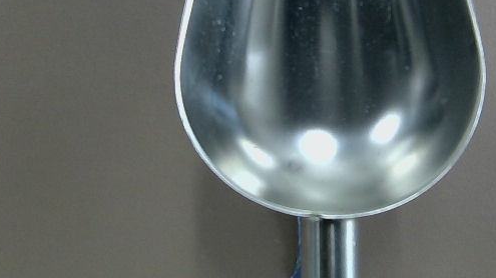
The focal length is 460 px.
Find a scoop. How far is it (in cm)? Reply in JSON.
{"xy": [331, 75], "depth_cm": 15.4}
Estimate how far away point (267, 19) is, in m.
0.16
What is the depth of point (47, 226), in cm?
22.8
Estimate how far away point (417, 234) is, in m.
0.22
